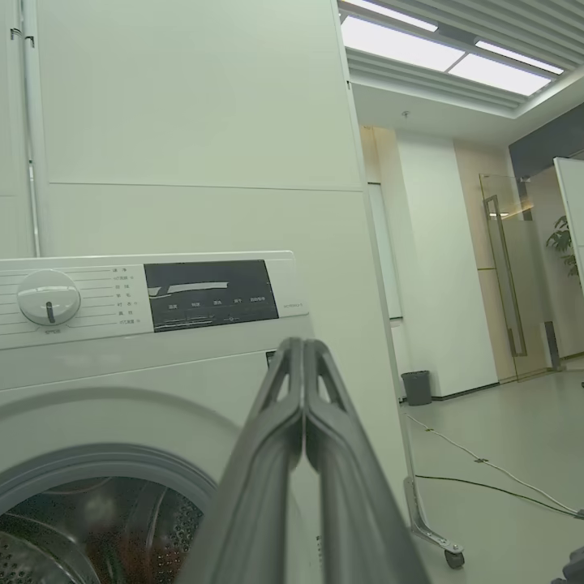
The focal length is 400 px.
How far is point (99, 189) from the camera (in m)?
0.739
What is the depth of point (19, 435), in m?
0.361
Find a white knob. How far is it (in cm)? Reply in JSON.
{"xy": [47, 293], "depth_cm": 37.6}
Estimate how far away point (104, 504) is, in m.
0.668
